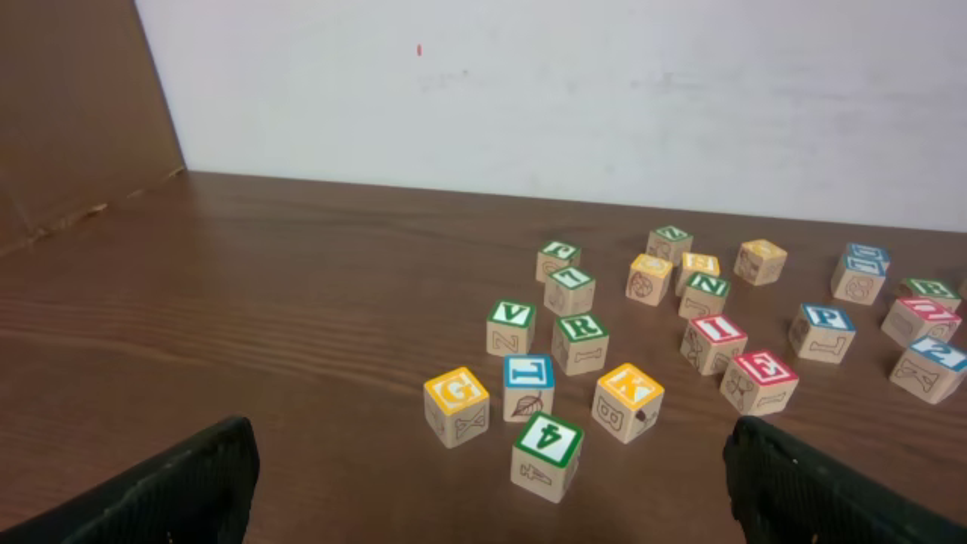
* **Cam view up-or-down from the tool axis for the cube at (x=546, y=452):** down
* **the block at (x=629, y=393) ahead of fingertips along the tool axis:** 161 mm
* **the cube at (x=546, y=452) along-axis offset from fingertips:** 118 mm
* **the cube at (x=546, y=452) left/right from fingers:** right by 32 mm
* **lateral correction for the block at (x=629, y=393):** right
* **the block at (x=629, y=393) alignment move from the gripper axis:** right by 86 mm and down by 121 mm
